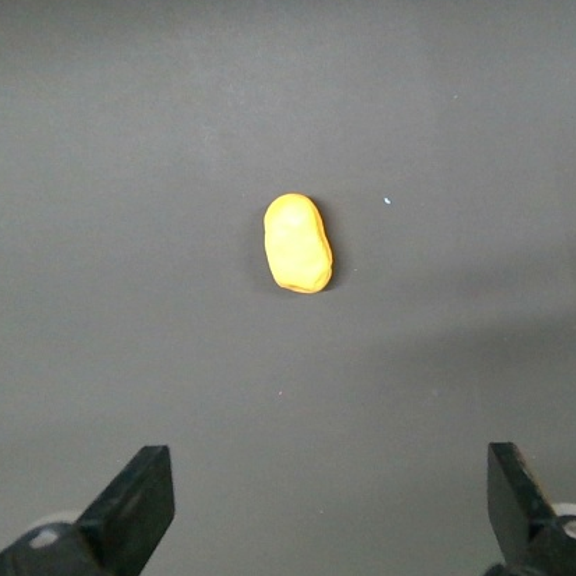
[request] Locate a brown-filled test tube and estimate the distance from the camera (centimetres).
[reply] no brown-filled test tube in view
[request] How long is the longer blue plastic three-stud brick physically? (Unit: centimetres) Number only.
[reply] longer blue plastic three-stud brick not visible
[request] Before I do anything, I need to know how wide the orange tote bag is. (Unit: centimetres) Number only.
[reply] no orange tote bag in view
[request] Can you see a potato? True or false?
[reply] true
